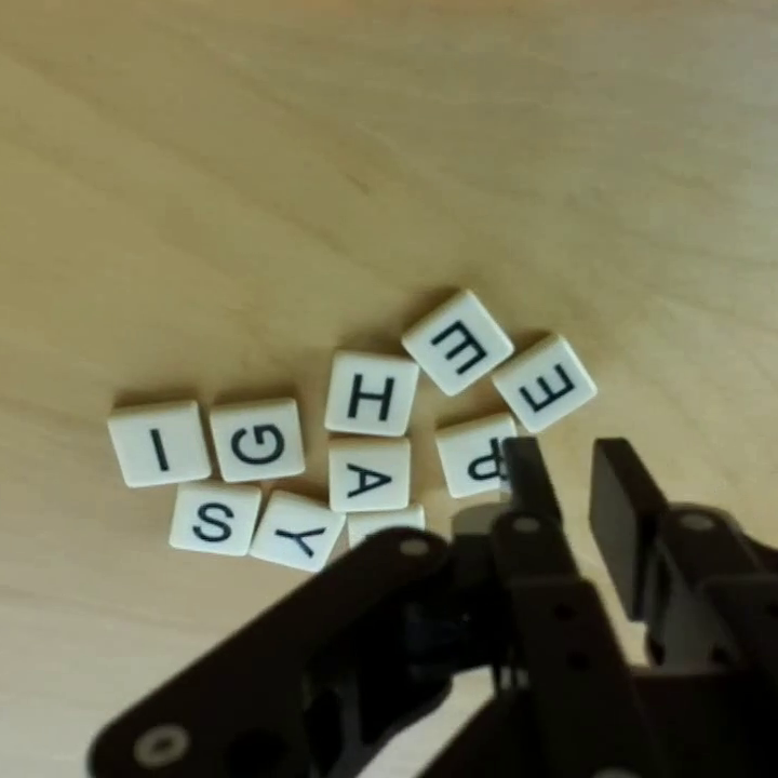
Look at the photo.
I need the width of the partly hidden white tile at (302, 527).
=> 1.9 centimetres
what is distance of the partly hidden white tile at (302, 527) to the camera
=> 19.0 centimetres
